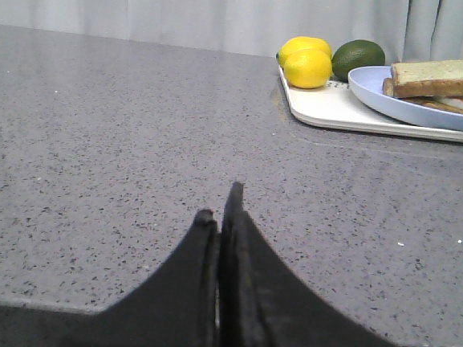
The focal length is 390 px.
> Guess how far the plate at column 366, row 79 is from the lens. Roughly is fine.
59 cm
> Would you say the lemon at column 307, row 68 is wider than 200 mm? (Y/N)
N
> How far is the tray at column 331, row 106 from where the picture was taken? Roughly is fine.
51 cm
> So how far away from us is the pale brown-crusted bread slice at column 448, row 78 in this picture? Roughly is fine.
47 cm
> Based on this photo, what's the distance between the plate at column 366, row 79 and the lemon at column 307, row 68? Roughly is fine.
11 cm
